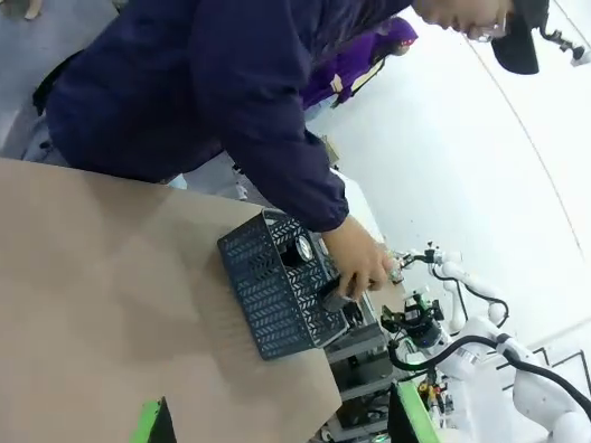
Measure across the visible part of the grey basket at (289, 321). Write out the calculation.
True size ~ 27.3 cm
Edge pixels: (257, 216), (312, 347)
Size in the image = sqrt((312 - 257)**2 + (347 - 216)**2) = 142 px
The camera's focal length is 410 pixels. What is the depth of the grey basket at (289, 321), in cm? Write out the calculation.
Distance from the camera = focal length * true size / size in the image = 410 * 27.3 / 142 = 78.8 cm
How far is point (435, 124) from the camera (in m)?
3.692
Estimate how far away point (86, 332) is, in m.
0.494
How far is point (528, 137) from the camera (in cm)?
315.2
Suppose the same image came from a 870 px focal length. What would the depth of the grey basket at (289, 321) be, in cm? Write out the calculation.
Distance from the camera = focal length * true size / size in the image = 870 * 27.3 / 142 = 167.3 cm
